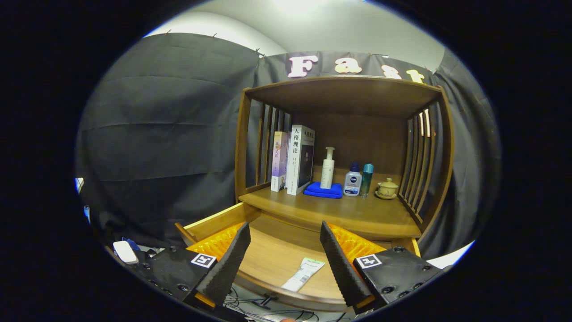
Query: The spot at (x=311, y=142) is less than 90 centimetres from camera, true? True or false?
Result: True
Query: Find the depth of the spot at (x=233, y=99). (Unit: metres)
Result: 0.968 metres
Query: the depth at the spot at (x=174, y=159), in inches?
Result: 27.9 inches
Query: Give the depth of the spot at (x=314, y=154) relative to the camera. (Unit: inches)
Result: 26.0 inches
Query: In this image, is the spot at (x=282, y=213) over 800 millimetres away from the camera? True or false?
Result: False
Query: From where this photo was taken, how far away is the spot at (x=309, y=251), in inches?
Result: 12.8 inches
